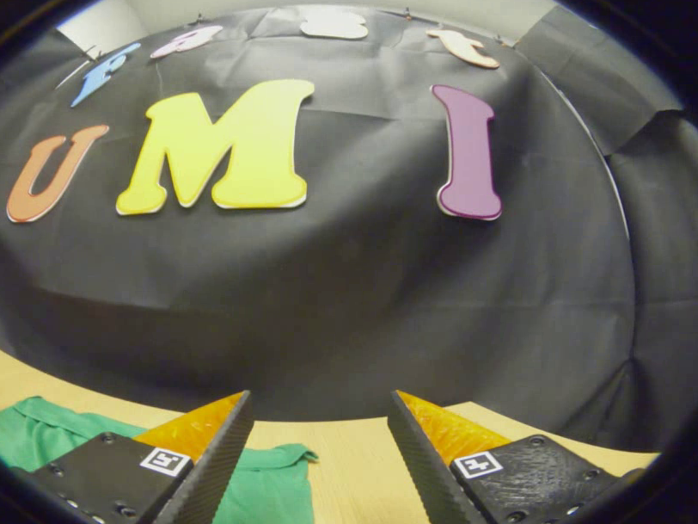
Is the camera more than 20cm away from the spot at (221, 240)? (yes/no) yes
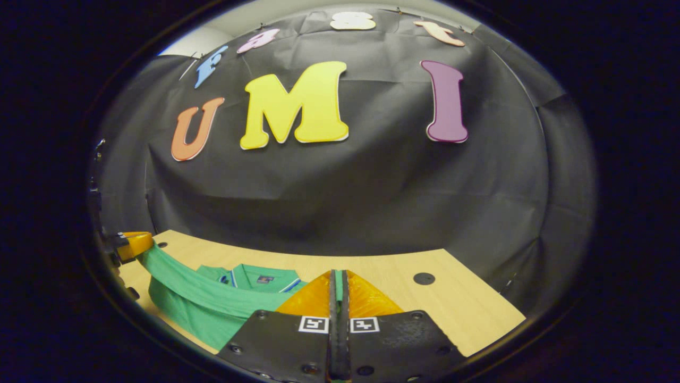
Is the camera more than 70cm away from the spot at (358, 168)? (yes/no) no
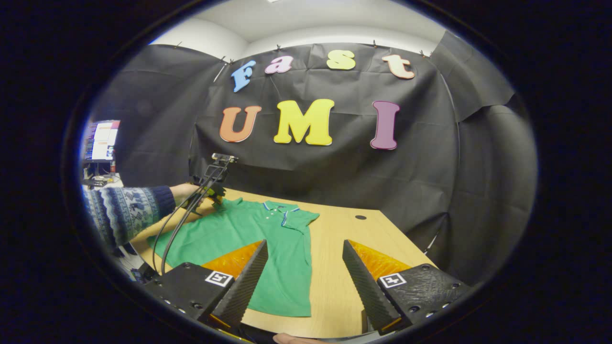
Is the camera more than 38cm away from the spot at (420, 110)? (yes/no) yes
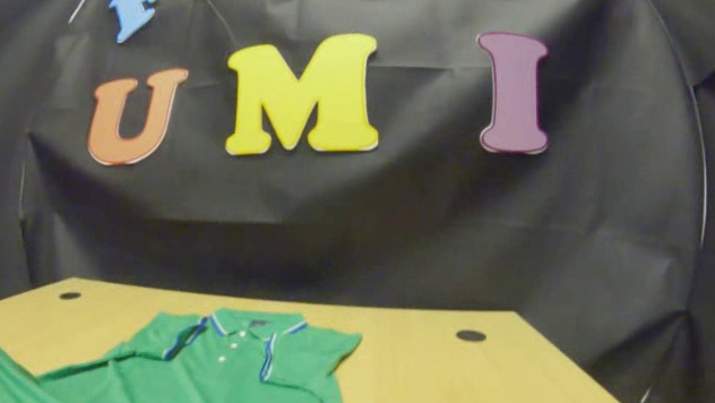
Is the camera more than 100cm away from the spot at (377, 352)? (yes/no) no
